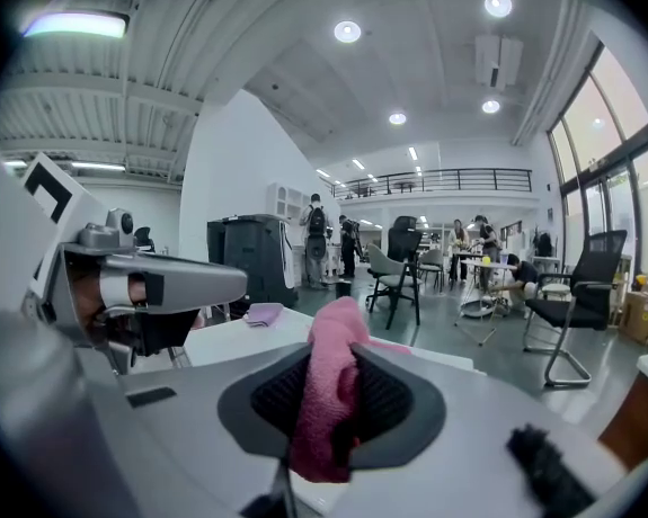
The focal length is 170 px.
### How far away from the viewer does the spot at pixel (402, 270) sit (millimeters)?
1363 mm

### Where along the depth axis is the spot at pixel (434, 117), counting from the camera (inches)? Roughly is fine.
158 in

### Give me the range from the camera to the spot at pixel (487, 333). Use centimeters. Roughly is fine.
109 cm

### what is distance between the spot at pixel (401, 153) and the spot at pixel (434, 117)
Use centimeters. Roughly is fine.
187 cm

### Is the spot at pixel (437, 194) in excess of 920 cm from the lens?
no

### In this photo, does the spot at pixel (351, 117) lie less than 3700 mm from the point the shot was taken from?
no

